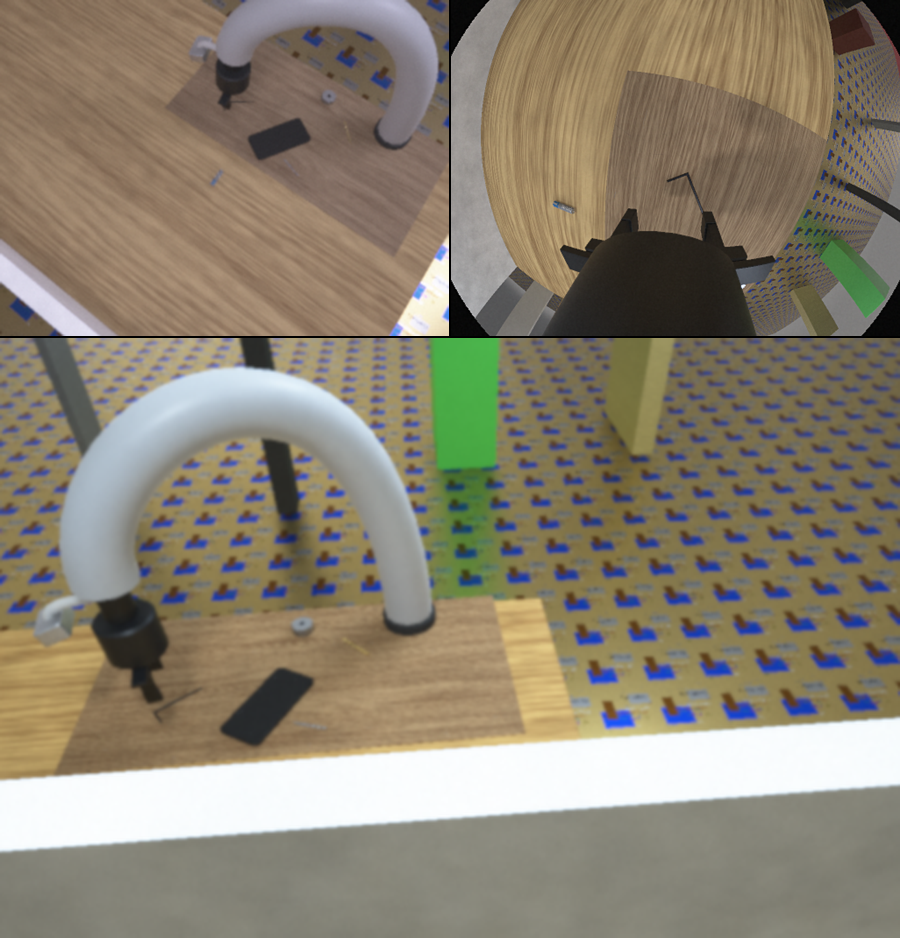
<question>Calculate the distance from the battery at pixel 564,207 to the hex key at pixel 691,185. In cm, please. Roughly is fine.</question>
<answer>It comes to 20cm.</answer>
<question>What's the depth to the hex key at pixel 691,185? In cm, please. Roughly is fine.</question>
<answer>19cm, roughly.</answer>
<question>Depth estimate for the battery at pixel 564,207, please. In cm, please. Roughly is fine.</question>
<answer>Its depth is about 20cm.</answer>
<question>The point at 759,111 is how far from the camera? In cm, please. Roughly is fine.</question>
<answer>Around 17cm.</answer>
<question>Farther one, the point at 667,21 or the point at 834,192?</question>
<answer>The point at 834,192 is farther.</answer>
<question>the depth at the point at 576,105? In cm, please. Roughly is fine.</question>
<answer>It's about 17cm away.</answer>
